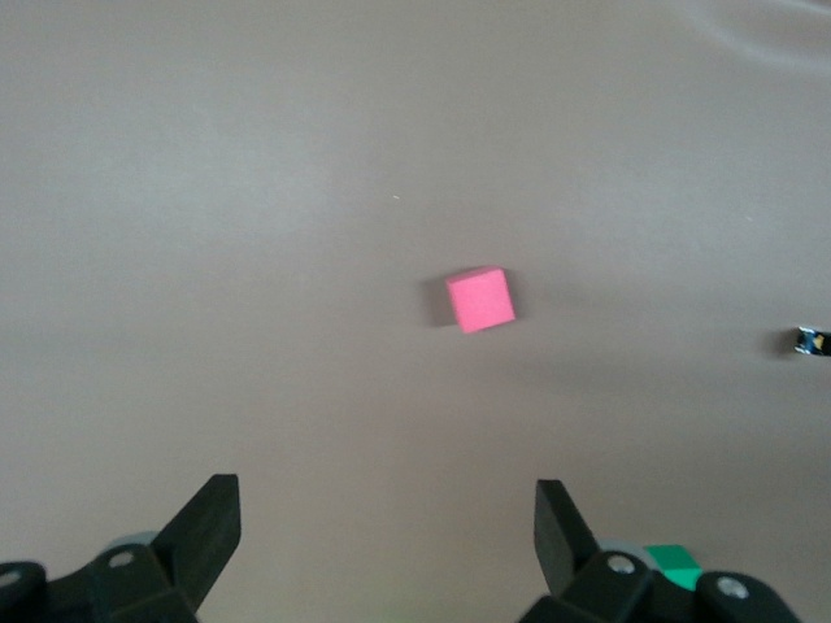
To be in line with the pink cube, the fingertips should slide 3.1 in to the right.
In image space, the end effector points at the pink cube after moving up.
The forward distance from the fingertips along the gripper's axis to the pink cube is 15.9 in.
